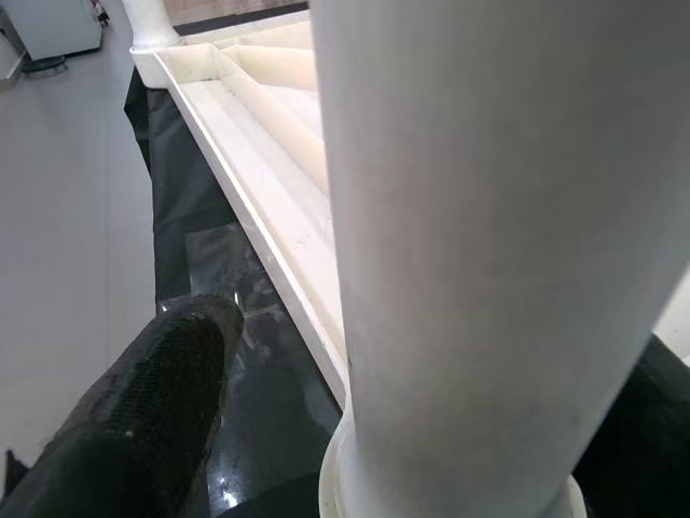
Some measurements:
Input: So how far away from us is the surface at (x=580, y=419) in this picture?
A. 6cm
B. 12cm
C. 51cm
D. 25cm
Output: A. 6cm
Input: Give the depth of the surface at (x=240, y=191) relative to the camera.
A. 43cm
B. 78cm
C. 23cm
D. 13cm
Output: C. 23cm
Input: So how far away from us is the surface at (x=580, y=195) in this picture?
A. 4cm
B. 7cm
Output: A. 4cm
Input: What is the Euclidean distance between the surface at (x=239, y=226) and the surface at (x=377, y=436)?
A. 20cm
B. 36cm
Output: A. 20cm
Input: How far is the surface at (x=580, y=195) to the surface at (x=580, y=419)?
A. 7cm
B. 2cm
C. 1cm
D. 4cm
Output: D. 4cm
